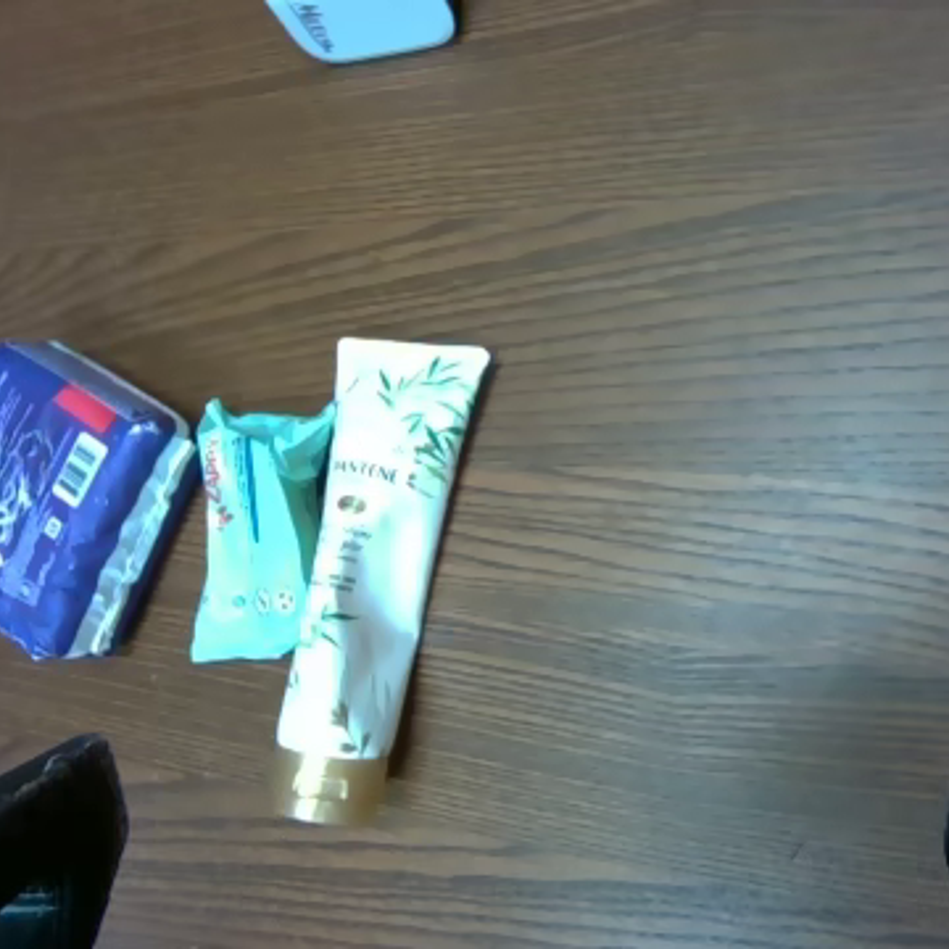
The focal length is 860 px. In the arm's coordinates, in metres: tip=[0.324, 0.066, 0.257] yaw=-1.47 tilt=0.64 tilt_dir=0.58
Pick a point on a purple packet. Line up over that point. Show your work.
Purple packet: pixel (54, 496)
Spot straight below the gripper: (747, 639)
Gap right in the picture ~ -0.315 m
Gap up in the picture ~ 0.063 m
Picture right, in the arm's axes = (cos(yaw), sin(yaw)) = (cos(-1.47), sin(-1.47)) = (0.101, -0.995)
Picture up, in the arm's axes = (-sin(yaw), cos(yaw)) = (0.995, 0.101)
Move = gap right * picture right + gap up * picture up = -0.315 * (0.101, -0.995) + 0.063 * (0.995, 0.101) = (0.031, 0.320) m
Goal = tip + move = (0.324, 0.066) + (0.031, 0.320) = (0.355, 0.386) m
Distance to move = sqrt(0.031**2 + 0.320**2) = 0.321 m
Lined up before moving (within 0.02 m)? 0.321 >= 0.02, so no
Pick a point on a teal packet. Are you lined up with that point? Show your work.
Teal packet: pixel (259, 449)
Spot straight below the gripper: (747, 639)
Gap right in the picture ~ -0.215 m
Gap up in the picture ~ 0.084 m
Picture right, in the arm's axes = (cos(yaw), sin(yaw)) = (cos(-1.47), sin(-1.47)) = (0.101, -0.995)
Picture up, in the arm's axes = (-sin(yaw), cos(yaw)) = (0.995, 0.101)
Move = gap right * picture right + gap up * picture up = -0.215 * (0.101, -0.995) + 0.084 * (0.995, 0.101) = (0.062, 0.222) m
Goal = tip + move = (0.324, 0.066) + (0.062, 0.222) = (0.386, 0.288) m
Distance to move = sqrt(0.062**2 + 0.222**2) = 0.230 m
Lined up (within 0.02 m)? 0.230 >= 0.02, so no
